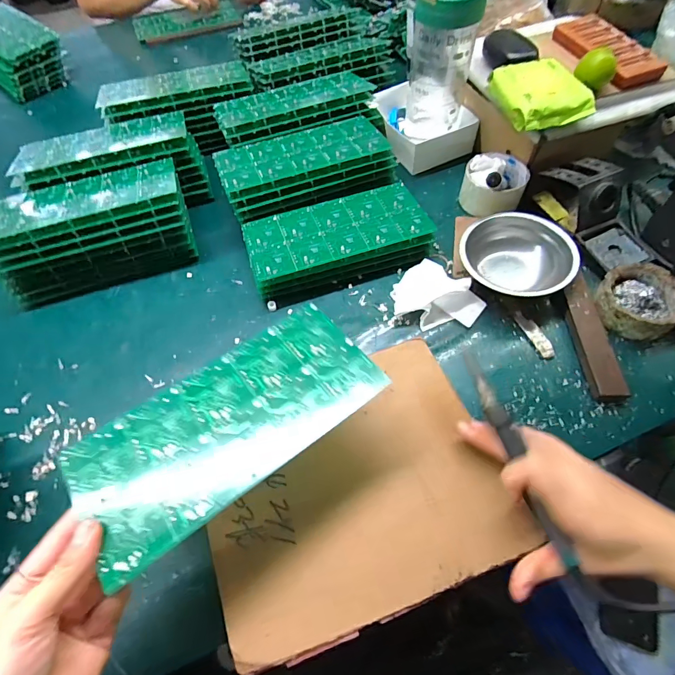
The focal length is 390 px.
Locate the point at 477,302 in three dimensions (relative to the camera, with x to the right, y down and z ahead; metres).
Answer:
(0.171, -0.042, 0.469)

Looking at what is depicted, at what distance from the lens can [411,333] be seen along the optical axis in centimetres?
45.2

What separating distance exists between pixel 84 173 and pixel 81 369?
0.27 meters

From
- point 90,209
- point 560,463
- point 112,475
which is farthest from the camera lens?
point 90,209

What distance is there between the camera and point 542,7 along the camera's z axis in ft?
2.16

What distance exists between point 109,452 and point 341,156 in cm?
43.2

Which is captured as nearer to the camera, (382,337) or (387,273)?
(382,337)

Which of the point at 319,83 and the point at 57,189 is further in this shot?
the point at 319,83

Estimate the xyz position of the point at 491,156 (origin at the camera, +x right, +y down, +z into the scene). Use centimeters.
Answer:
(21.5, -25.3, 54.0)

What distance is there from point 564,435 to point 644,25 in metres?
0.99

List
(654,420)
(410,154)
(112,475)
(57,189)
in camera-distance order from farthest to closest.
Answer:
1. (410,154)
2. (57,189)
3. (654,420)
4. (112,475)

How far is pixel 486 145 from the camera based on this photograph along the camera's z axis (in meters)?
0.59

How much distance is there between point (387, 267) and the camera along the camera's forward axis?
0.50 m

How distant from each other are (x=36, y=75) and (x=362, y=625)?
106.3cm

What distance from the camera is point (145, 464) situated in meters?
0.27

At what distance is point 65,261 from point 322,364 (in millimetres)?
378

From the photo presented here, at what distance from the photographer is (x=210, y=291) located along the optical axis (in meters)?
0.49

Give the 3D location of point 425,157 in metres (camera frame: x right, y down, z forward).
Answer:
(0.136, -0.277, 0.596)

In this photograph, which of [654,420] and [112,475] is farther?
[654,420]

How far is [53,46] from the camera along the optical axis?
2.467ft

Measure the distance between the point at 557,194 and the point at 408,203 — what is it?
0.741 ft

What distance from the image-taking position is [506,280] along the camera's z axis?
0.48 m

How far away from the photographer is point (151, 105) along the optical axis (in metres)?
0.59
